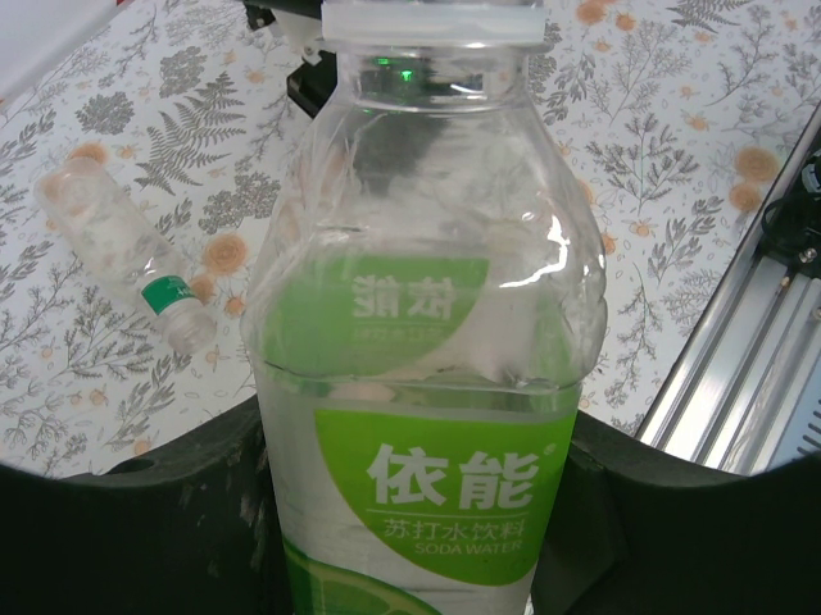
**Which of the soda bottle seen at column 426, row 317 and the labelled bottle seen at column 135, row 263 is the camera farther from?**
The labelled bottle.

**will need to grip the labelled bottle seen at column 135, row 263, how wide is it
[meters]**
Around 0.06 m.

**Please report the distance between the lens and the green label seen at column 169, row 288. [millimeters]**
Around 400 mm.

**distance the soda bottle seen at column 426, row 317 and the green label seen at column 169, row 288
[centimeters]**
Around 37 cm.

